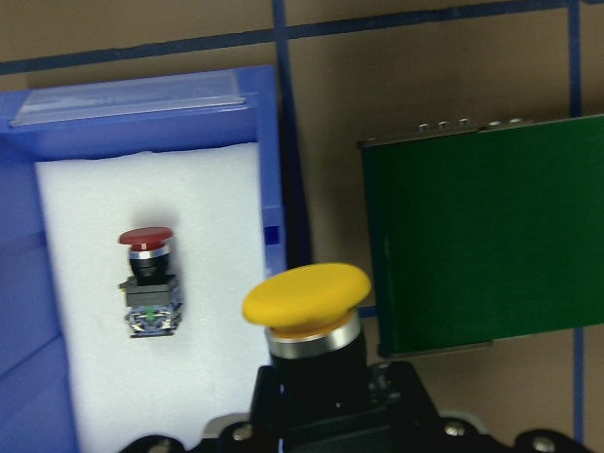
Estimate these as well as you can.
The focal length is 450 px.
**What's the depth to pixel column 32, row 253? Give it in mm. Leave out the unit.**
337

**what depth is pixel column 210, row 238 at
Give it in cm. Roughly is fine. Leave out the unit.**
36

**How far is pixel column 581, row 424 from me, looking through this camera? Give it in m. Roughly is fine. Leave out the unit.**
0.42

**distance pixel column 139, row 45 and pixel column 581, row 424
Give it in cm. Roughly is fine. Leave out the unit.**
52

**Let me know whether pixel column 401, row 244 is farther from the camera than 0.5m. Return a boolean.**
False

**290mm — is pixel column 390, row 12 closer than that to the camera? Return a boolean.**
False

